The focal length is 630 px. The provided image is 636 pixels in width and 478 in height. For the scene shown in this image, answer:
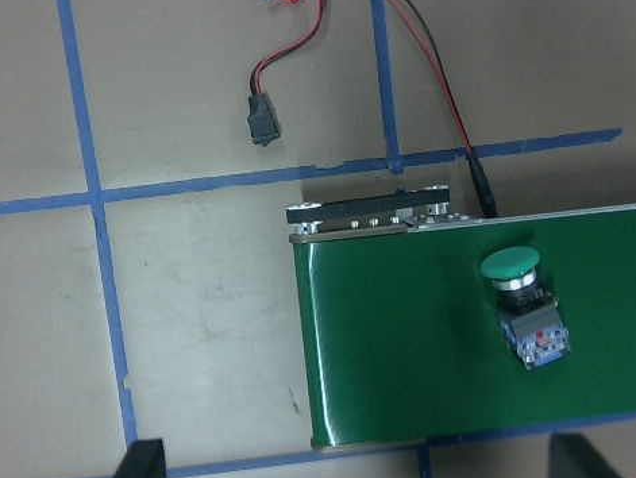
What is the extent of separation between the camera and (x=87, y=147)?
1.598ft

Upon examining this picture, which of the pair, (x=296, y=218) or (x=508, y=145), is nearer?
(x=296, y=218)

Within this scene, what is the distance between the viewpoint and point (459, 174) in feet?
1.660

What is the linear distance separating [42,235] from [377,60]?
0.984ft

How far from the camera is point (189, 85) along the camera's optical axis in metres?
0.485

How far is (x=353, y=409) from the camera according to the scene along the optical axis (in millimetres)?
447

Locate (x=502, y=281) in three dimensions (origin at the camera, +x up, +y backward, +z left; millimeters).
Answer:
(-29, -431, -126)

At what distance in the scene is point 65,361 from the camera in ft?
1.673

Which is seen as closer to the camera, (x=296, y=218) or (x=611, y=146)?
(x=296, y=218)

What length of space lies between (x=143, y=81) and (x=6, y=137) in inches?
4.58

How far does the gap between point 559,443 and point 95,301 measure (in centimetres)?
43.2

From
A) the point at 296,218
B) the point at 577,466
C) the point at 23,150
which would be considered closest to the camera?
the point at 577,466

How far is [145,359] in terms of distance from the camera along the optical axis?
0.513m

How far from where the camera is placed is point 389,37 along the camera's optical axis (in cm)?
48.8

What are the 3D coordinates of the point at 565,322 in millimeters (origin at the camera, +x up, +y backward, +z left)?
(-58, -447, -174)

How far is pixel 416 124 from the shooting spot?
49.9 cm

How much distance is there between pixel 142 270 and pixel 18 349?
121 millimetres

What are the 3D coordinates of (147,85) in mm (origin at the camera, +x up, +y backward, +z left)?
(120, -483, 133)

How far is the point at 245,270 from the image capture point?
508mm

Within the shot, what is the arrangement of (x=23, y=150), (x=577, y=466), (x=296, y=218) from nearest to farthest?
(x=577, y=466) < (x=296, y=218) < (x=23, y=150)

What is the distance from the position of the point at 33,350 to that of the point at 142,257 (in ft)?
0.390

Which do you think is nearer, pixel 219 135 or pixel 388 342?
pixel 388 342

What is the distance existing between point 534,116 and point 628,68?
84 mm
